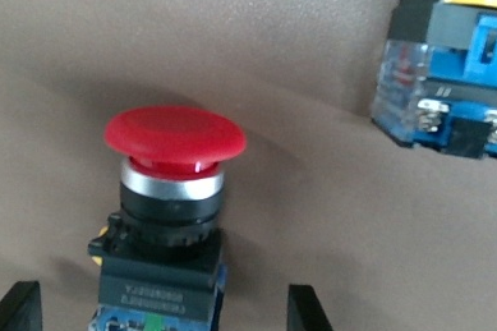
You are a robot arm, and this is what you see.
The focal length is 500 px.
If the photo were flipped horizontally, which side would the red button at column 169, row 237 be on, right or left? Answer: Right
To push the red button at column 169, row 237 off the nearer of the photo's left and right edges, which side of it do I poke, right or left? Answer: Right
